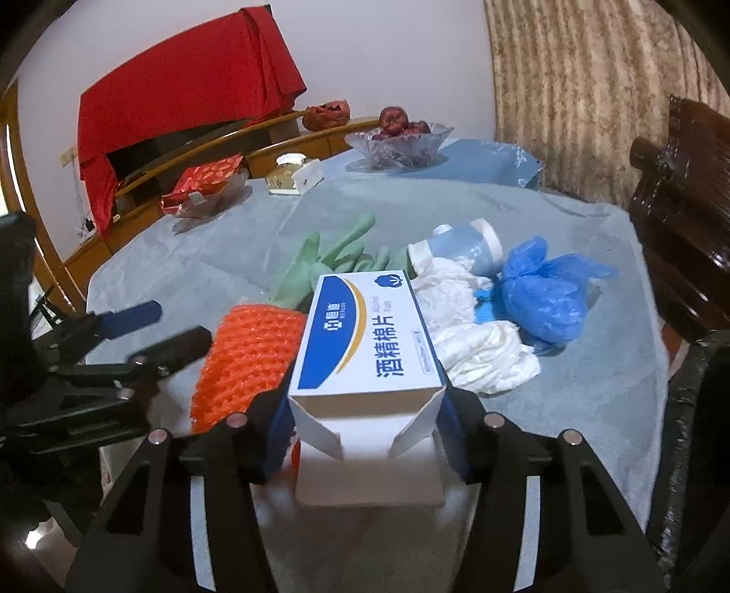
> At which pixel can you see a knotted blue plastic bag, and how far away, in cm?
(x=543, y=292), 16.8 cm
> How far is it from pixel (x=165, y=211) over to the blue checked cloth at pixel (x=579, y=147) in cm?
This photo doesn't show any blue checked cloth.
